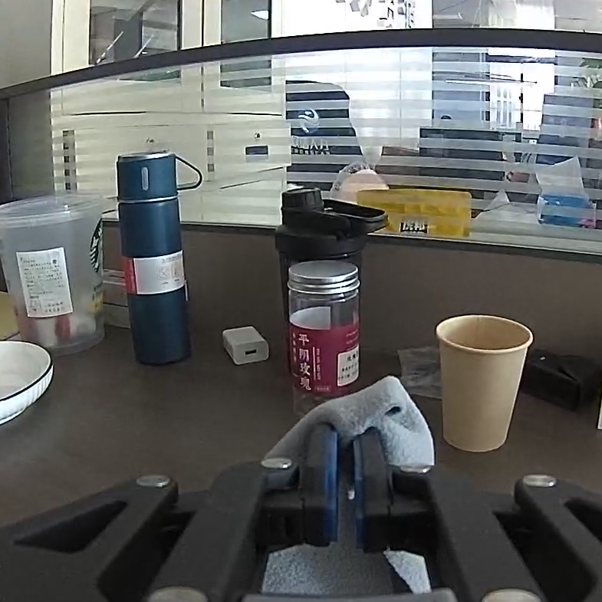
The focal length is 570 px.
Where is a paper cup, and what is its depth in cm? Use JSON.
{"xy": [482, 381], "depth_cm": 42.3}
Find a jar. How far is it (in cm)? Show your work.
Position in the image: (323, 335)
Edges: (287, 337), (360, 337)
Apparent span = 360 - 287 = 73 px
Actual span ≈ 6.2 cm
Depth = focal length × actual span / apparent span = 570 × 6.2 / 73 = 48.4 cm
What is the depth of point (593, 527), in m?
0.08
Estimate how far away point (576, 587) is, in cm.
6.2
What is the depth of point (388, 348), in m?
0.64
